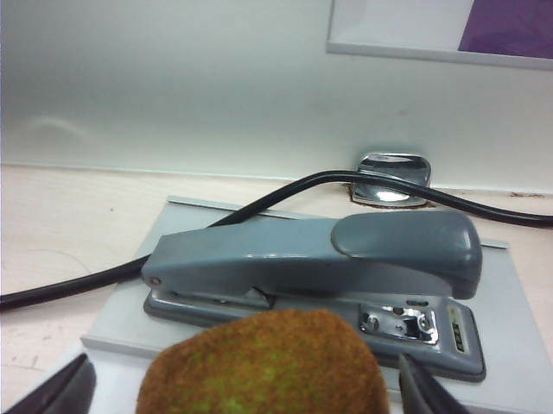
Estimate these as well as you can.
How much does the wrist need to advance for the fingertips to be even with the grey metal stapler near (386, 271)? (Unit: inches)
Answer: 1.4 inches
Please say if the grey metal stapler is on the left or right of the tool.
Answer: right
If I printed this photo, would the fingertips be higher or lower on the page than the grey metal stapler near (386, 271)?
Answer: lower
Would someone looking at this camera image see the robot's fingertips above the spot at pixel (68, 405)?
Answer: yes
